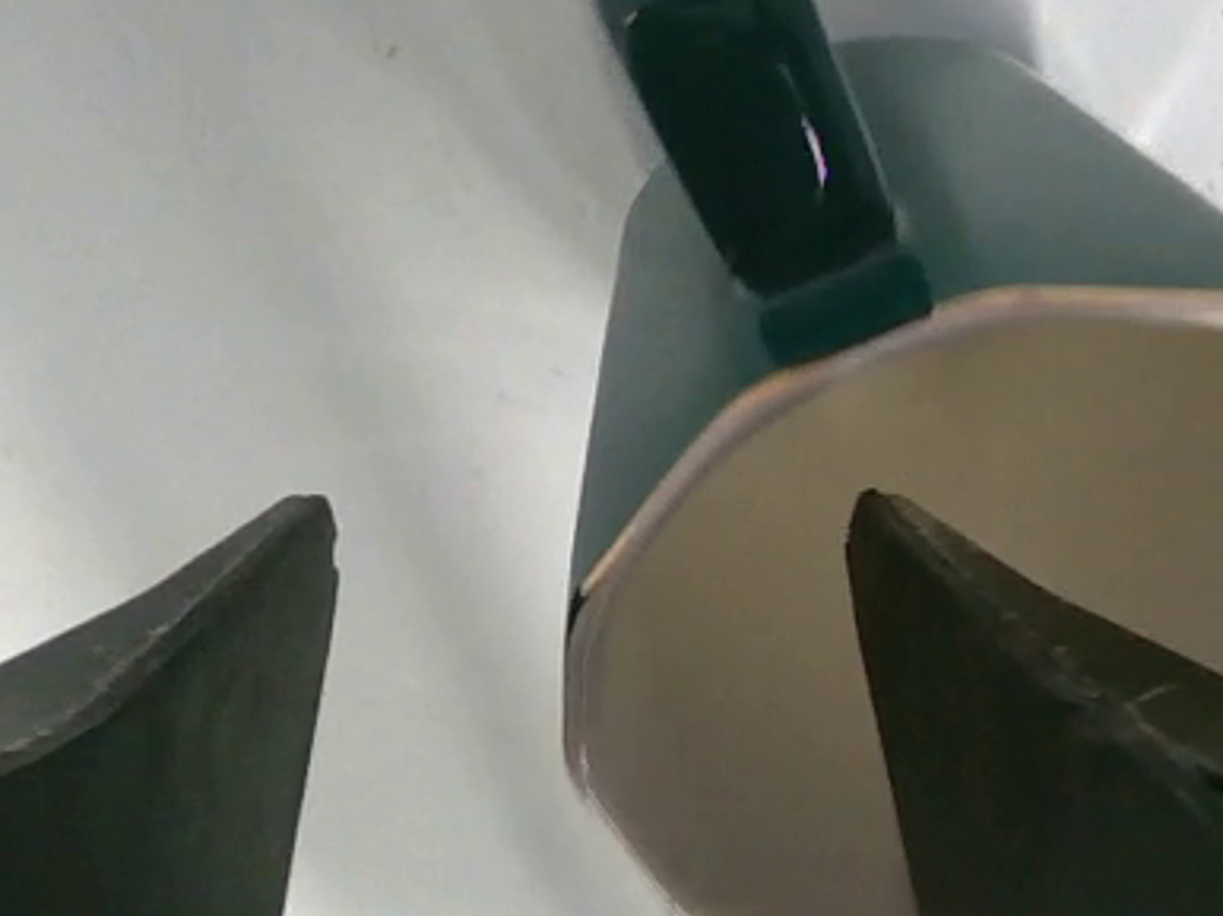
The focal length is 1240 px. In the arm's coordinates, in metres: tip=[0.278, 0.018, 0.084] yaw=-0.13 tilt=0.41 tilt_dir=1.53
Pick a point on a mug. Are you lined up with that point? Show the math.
Mug: at (907, 277)
Where the gripper would land: (590, 518)
Error right in the image ~ 0.028 m
Error up in the image ~ 0.045 m
Image right, in the arm's axes = (cos(yaw), sin(yaw)) = (cos(-0.13), sin(-0.13)) = (0.992, -0.130)
Image up, in the arm's axes = (-sin(yaw), cos(yaw)) = (0.130, 0.992)
Move = error right * image right + error up * image up = 0.028 * (0.992, -0.130) + 0.045 * (0.130, 0.992) = (0.034, 0.041) m
Target = tip + move = (0.278, 0.018) + (0.034, 0.041) = (0.312, 0.059) m
Distance to move = sqrt(0.034**2 + 0.041**2) = 0.053 m
Lined up (within 0.02 m)? 0.053 >= 0.02, so no
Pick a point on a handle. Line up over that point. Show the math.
Handle: at (708, 14)
Where the gripper would land: (590, 518)
Error right in the image ~ 0.012 m
Error up in the image ~ 0.065 m
Image right, in the arm's axes = (cos(yaw), sin(yaw)) = (cos(-0.13), sin(-0.13)) = (0.992, -0.130)
Image up, in the arm's axes = (-sin(yaw), cos(yaw)) = (0.130, 0.992)
Move = error right * image right + error up * image up = 0.012 * (0.992, -0.130) + 0.065 * (0.130, 0.992) = (0.020, 0.063) m
Target = tip + move = (0.278, 0.018) + (0.020, 0.063) = (0.298, 0.081) m
Distance to move = sqrt(0.020**2 + 0.063**2) = 0.066 m
Lined up already (within 0.02 m)? 0.066 >= 0.02, so no
